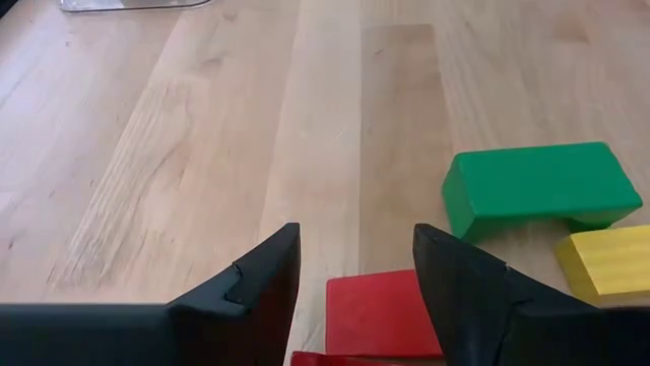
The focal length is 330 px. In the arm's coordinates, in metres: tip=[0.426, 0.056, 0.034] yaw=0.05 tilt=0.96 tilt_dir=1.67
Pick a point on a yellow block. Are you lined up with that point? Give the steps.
Yellow block: pixel (604, 258)
Going straight down, the gripper lands at: (358, 273)
Offset right in the image ≈ 0.092 m
Offset up in the image ≈ 0.000 m
Image right, in the arm's axes = (cos(yaw), sin(yaw)) = (cos(0.05), sin(0.05)) = (0.999, 0.050)
Image up, in the arm's axes = (-sin(yaw), cos(yaw)) = (-0.050, 0.999)
Move = offset right × image right + offset up × image up = 0.092 × (0.999, 0.050) + 0.000 × (-0.050, 0.999) = (0.092, 0.005) m
Goal = tip + move = (0.426, 0.056) + (0.092, 0.005) = (0.518, 0.061) m
Length of the move = √(0.092² + 0.005²) = 0.092 m
Lined up (within 0.02 m)? 0.092 ≥ 0.02, so no
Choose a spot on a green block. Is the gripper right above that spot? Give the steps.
Green block: pixel (533, 188)
Going straight down, the gripper lands at: (358, 273)
Offset right in the image ≈ 0.067 m
Offset up in the image ≈ 0.023 m
Image right, in the arm's axes = (cos(yaw), sin(yaw)) = (cos(0.05), sin(0.05)) = (0.999, 0.050)
Image up, in the arm's axes = (-sin(yaw), cos(yaw)) = (-0.050, 0.999)
Move = offset right × image right + offset up × image up = 0.067 × (0.999, 0.050) + 0.023 × (-0.050, 0.999) = (0.066, 0.026) m
Goal = tip + move = (0.426, 0.056) + (0.066, 0.026) = (0.492, 0.082) m
Length of the move = √(0.066² + 0.026²) = 0.071 m
Lined up (within 0.02 m)? 0.071 ≥ 0.02, so no
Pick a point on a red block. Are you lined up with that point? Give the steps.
Red block: pixel (381, 315)
Going straight down, the gripper lands at: (358, 273)
Offset right in the image ≈ 0.007 m
Offset up in the image ≈ -0.017 m
Image right, in the arm's axes = (cos(yaw), sin(yaw)) = (cos(0.05), sin(0.05)) = (0.999, 0.050)
Image up, in the arm's axes = (-sin(yaw), cos(yaw)) = (-0.050, 0.999)
Move = offset right × image right + offset up × image up = 0.007 × (0.999, 0.050) + (-0.017) × (-0.050, 0.999) = (0.008, -0.017) m
Goal = tip + move = (0.426, 0.056) + (0.008, -0.017) = (0.434, 0.039) m
Length of the move = √(0.008² + (-0.017)²) = 0.019 m
Lined up (within 0.02 m)? 0.019 < 0.02, so yes
